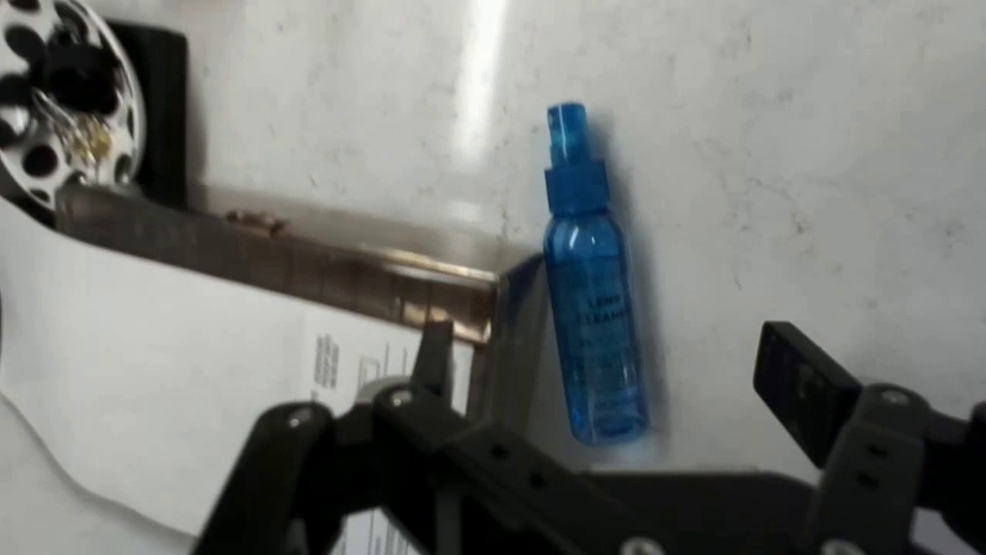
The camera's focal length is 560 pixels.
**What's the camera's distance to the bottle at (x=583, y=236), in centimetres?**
21.0 centimetres.

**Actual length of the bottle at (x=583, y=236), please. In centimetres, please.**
13.1 centimetres.

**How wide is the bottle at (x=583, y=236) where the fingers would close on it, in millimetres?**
30 millimetres.

